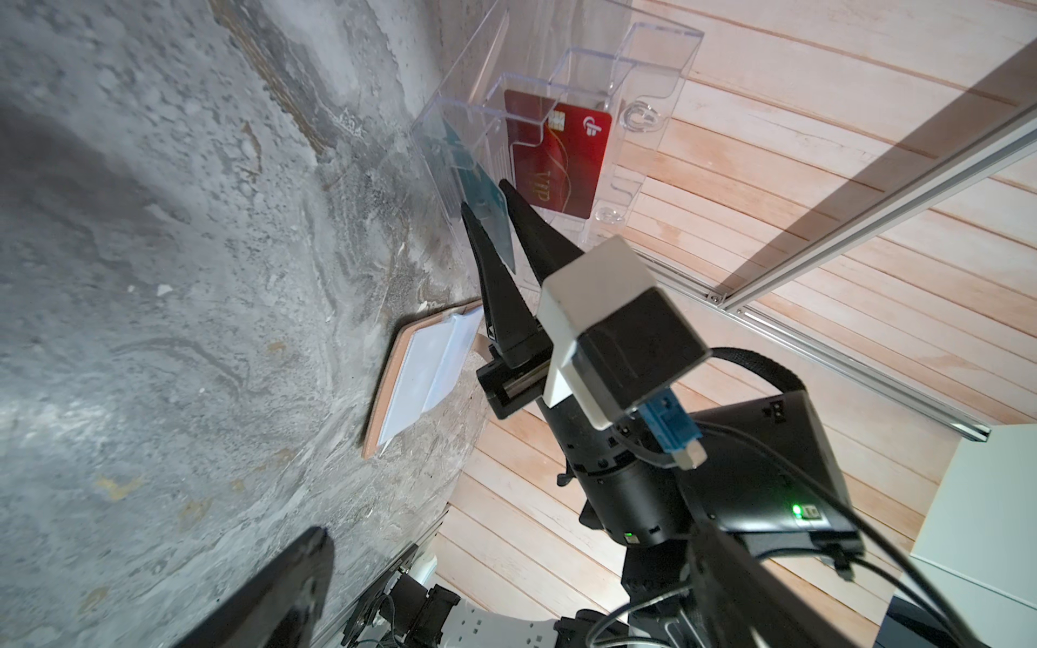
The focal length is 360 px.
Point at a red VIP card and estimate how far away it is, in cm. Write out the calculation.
Pixel: (561, 163)
Opposite edges: (509, 145), (601, 167)
Size in the image = √((601 - 509)² + (167 - 145)²) = 95 px
Actual size ≈ 5.3 cm
Depth = focal length · actual size / size in the image = 360 · 5.3 / 95 = 20.1 cm
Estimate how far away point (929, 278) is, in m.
0.55
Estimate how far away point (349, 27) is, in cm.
11.8
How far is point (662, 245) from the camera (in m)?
0.83
